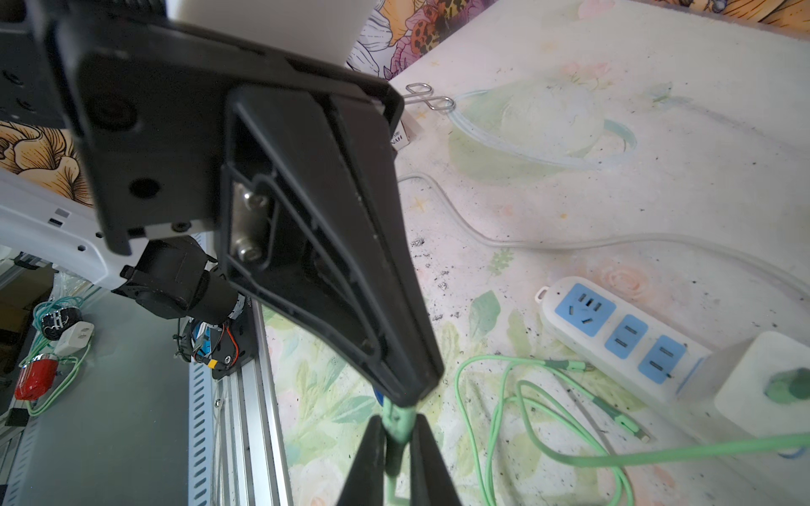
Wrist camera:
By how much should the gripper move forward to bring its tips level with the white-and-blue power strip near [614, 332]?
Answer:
4.7 in
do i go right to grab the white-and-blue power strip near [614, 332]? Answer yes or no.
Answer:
Yes
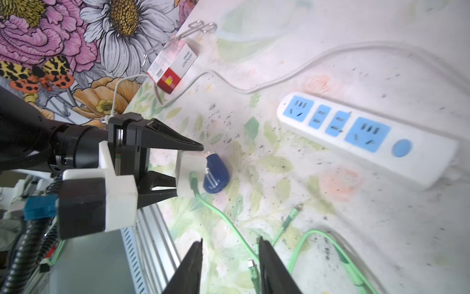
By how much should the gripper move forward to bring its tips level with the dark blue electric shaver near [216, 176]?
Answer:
7.1 in
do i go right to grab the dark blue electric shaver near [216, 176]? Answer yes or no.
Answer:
No
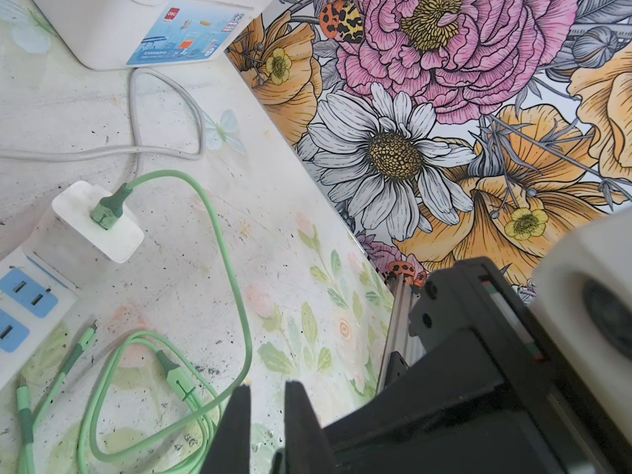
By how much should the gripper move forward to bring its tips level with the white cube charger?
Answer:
4.9 in
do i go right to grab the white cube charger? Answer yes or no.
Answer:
No
